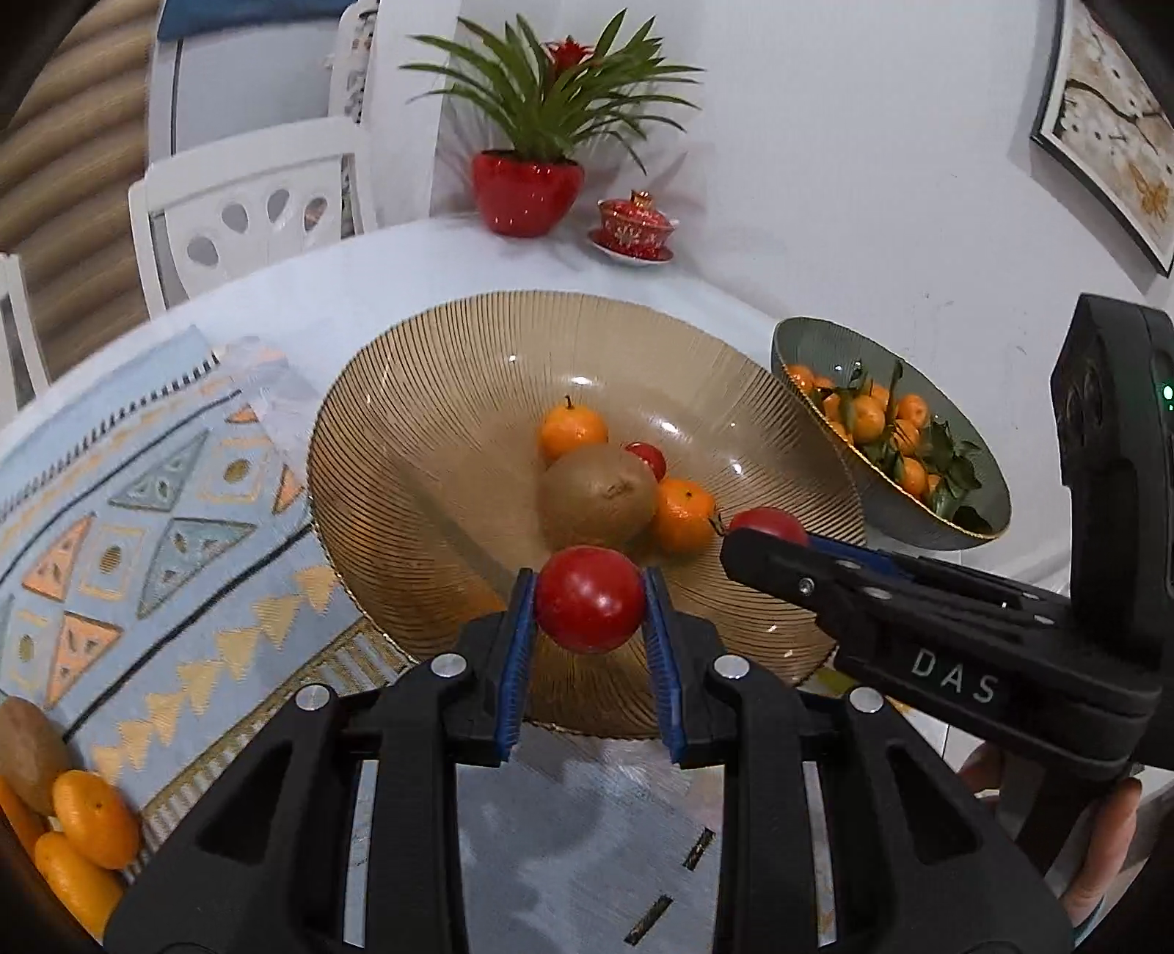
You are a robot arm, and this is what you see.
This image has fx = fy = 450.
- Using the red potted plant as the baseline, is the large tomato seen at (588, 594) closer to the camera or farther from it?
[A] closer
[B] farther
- A
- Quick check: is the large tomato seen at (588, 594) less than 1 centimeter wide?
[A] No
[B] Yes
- A
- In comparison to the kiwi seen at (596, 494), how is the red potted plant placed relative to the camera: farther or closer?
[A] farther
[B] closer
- A
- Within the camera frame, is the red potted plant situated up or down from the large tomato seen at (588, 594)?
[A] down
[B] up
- B
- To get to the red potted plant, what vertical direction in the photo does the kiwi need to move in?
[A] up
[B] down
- A
